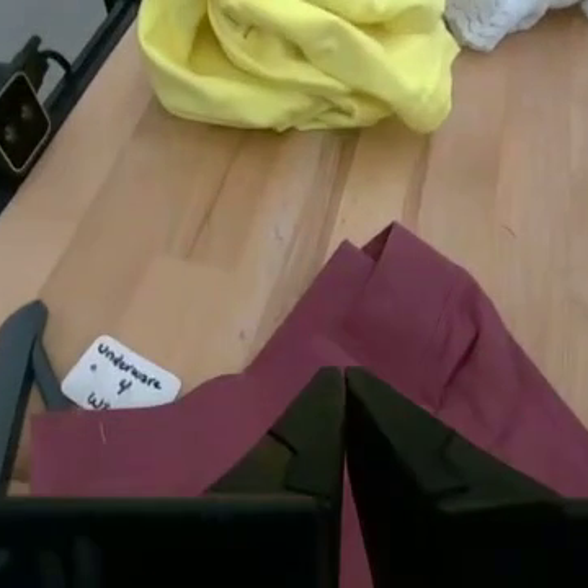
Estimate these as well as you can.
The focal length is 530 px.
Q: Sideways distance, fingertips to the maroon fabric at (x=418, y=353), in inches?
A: right: 2.1
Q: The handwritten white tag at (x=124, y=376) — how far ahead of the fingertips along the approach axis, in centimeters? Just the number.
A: 13.3
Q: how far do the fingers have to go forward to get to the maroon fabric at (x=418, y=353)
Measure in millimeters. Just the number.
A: 141
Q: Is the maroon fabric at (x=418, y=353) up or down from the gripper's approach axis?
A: down
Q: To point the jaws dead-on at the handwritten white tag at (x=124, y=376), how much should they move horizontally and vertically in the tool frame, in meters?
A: left: 0.091, down: 0.072
